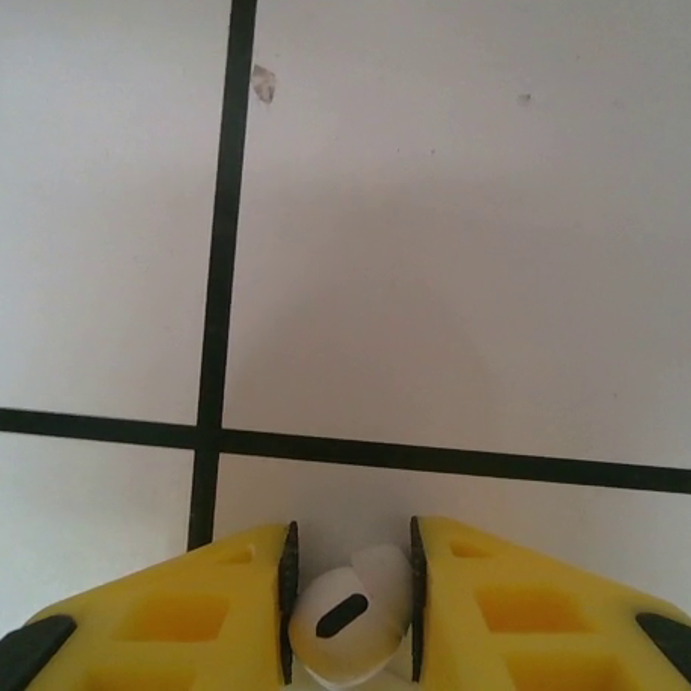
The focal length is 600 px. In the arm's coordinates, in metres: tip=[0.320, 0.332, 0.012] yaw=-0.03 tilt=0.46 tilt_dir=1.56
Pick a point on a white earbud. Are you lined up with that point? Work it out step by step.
White earbud: at (342, 623)
Going straight down, the gripper lands at: (351, 554)
Error right in the image ≈ -0.002 m
Error up in the image ≈ -0.004 m
Image right, in the arm's axes = (cos(yaw), sin(yaw)) = (cos(-0.03), sin(-0.03)) = (1.000, -0.030)
Image up, in the arm's axes = (-sin(yaw), cos(yaw)) = (0.030, 1.000)
Move = error right × image right + error up × image up = -0.002 × (1.000, -0.030) + (-0.004) × (0.030, 1.000) = (-0.002, -0.004) m
Target = tip + move = (0.320, 0.332) + (-0.002, -0.004) = (0.318, 0.328) m
Distance to move = √((-0.002)² + (-0.004)²) = 0.004 m
Lined up (within 0.02 m)? 0.004 < 0.02, so yes
